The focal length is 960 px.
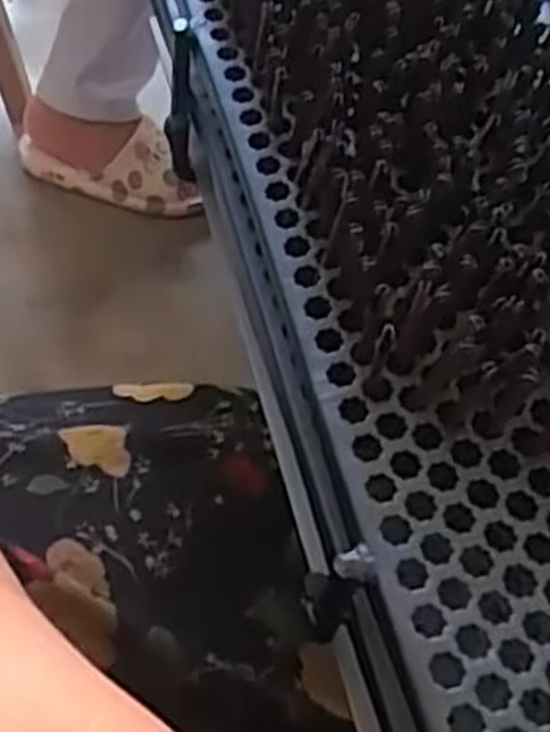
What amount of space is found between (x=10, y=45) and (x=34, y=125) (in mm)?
103

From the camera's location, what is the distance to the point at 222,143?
38.1 cm

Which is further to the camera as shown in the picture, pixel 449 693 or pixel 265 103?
pixel 265 103

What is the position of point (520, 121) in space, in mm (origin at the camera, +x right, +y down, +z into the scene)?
(78, -79, 310)

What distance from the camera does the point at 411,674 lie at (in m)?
0.25

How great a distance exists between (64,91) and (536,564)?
0.85 m

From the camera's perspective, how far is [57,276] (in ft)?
3.26

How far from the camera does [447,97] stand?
1.031 ft

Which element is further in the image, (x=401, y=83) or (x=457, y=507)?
(x=401, y=83)

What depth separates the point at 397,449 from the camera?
282 mm

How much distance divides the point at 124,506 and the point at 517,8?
24.5 cm

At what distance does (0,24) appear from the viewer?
3.070 feet

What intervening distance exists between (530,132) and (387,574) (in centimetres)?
14.4

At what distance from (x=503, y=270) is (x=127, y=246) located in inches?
30.58

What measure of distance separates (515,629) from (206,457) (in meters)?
0.20

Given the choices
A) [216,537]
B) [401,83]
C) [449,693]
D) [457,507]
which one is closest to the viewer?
[449,693]

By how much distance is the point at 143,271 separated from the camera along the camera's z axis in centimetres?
100.5

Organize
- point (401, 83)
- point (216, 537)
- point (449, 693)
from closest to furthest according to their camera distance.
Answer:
point (449, 693) < point (401, 83) < point (216, 537)

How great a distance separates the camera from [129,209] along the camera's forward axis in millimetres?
1024

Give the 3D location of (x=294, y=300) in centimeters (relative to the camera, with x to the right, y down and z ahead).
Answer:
(0.5, -2.2, 30.6)

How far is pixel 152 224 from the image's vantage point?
103.3 cm

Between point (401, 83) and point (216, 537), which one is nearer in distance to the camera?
point (401, 83)

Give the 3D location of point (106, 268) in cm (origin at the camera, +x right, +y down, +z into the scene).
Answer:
(-17.9, -10.4, 100.1)
